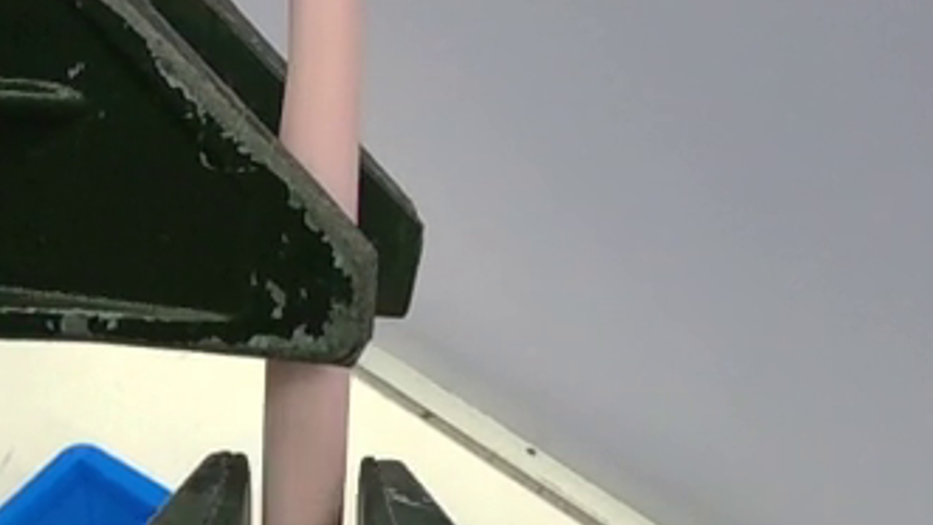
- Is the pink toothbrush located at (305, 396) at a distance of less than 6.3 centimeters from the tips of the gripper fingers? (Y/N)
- Y.
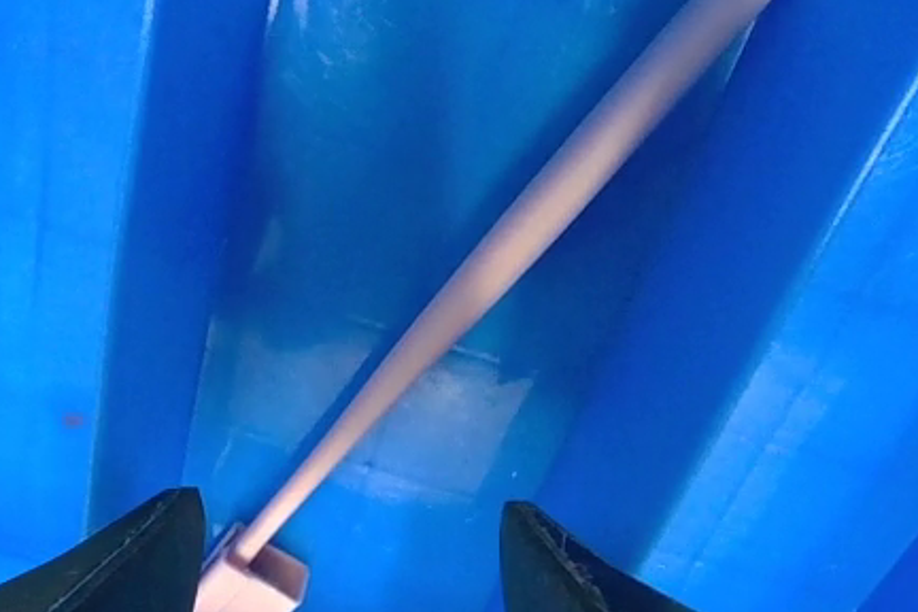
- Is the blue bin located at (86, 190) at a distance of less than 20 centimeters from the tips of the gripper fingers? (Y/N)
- Y.
